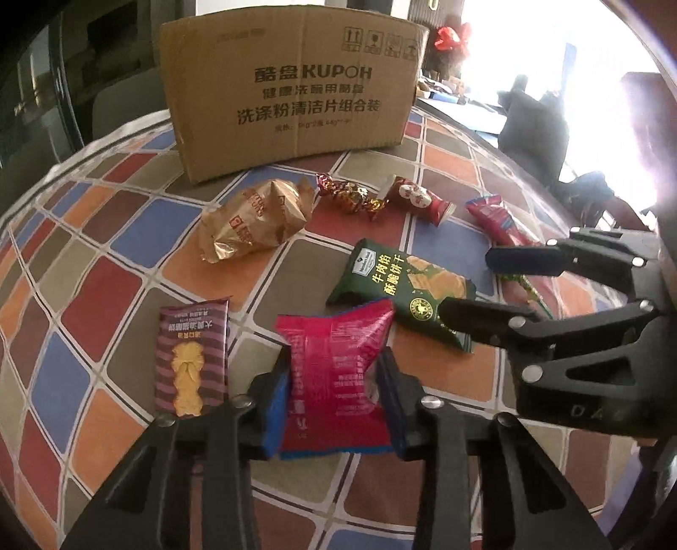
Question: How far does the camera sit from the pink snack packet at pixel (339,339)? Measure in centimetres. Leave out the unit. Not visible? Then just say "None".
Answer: 10.8

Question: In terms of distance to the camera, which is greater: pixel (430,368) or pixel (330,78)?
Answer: pixel (330,78)

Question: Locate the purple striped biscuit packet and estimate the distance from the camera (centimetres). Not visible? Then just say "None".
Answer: (191,360), 11.1 cm

